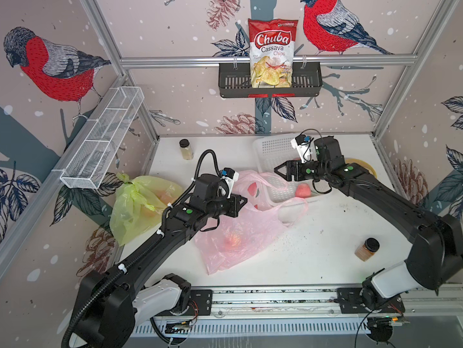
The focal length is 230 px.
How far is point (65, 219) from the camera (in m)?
0.693
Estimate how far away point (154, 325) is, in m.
0.703
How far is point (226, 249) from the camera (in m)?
0.814
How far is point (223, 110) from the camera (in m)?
1.182
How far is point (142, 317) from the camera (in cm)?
50.1
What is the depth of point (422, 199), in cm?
95.8
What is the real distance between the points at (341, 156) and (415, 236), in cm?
26.8
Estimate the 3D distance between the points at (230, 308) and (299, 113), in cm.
89.5
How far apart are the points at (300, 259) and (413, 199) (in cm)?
57.7
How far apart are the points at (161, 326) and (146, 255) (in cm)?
41.2
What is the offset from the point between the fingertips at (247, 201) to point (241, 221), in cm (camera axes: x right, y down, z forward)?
-1.9, 7.6, 2.0
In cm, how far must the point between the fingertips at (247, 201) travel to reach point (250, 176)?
10.2
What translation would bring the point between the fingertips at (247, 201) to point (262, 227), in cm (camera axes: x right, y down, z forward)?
5.3, 9.7, 1.8
